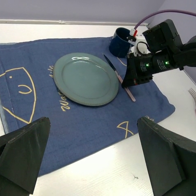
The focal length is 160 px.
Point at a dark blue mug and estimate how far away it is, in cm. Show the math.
Position in the image: (119, 41)
Opposite edges: (115, 56), (127, 29)
Apparent span = √((127 − 115)² + (56 − 29)²) = 30 px
True span ≈ 11.6 cm
Distance from the camera = focal length × true span / apparent span = 160 × 11.6 / 30 = 61.9 cm
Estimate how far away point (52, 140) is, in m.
0.38
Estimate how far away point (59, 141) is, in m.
0.39
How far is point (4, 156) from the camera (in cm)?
8.0
